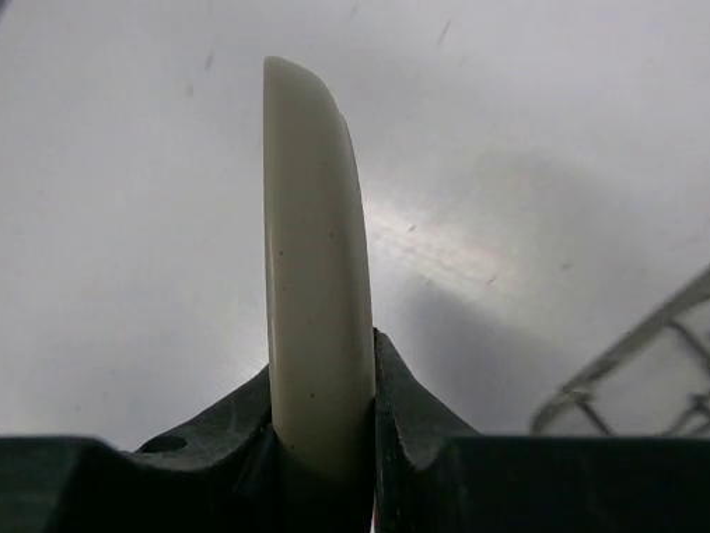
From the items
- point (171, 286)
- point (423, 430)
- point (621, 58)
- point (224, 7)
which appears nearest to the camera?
point (423, 430)

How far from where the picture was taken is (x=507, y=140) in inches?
12.51

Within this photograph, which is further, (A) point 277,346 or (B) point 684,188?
(B) point 684,188

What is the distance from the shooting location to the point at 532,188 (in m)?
0.308

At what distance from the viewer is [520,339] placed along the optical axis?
11.63 inches

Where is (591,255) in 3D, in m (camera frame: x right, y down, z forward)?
(0.127, -0.006, 0.292)

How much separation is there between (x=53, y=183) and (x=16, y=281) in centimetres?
7.9

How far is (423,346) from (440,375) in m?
0.019

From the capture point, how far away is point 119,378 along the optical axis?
36.9 centimetres

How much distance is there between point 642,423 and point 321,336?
0.795ft

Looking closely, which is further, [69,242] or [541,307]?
[69,242]

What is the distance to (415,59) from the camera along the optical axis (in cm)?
34.5

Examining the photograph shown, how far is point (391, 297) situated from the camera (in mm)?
322

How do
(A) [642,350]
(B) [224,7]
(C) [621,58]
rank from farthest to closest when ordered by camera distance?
(B) [224,7] > (C) [621,58] > (A) [642,350]

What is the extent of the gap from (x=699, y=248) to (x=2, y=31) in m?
0.545

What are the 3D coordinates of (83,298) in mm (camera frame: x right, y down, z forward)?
(-193, 23, 390)

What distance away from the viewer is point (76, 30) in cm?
44.1

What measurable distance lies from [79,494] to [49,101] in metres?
0.484

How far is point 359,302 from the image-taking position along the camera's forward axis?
0.094m

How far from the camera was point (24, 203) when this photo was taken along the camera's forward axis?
42.4 cm

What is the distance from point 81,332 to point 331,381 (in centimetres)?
35.1

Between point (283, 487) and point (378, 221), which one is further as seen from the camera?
point (378, 221)

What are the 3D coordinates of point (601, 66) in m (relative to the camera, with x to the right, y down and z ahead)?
(0.139, -0.113, 0.309)
